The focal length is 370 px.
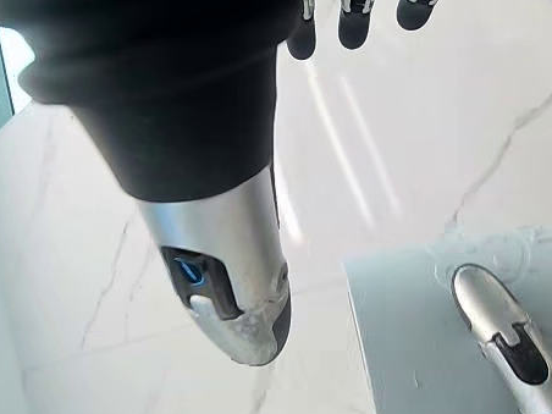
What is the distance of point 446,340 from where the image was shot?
0.641ft

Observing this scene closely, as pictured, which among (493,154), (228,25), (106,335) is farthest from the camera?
(106,335)

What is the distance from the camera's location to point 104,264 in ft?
2.84

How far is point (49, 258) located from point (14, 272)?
0.535 feet

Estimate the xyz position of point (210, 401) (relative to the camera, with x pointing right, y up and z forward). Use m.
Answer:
(-0.119, -0.360, 0.717)

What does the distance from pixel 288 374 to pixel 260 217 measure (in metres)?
0.68

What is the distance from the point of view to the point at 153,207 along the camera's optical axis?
0.07 meters

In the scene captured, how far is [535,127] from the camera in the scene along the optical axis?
0.55 metres

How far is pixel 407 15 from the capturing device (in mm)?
161

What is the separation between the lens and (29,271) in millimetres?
1018

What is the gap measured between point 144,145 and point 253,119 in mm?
17

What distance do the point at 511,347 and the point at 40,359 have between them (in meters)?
1.13

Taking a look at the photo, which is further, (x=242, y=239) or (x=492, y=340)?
(x=492, y=340)

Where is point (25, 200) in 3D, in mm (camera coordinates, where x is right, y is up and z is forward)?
(-670, 18, 1038)

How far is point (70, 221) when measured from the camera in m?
0.93

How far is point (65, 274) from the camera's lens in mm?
943

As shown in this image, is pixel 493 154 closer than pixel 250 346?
No

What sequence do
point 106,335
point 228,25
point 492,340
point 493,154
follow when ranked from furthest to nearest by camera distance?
point 106,335 > point 493,154 > point 492,340 > point 228,25

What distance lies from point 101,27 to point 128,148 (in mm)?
18

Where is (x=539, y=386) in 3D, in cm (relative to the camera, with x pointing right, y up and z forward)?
(11.4, -7.8, 15.7)

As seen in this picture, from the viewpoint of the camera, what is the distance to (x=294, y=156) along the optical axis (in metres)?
0.78

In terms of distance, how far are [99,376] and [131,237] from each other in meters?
0.33

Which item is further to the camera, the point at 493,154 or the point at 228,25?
the point at 493,154
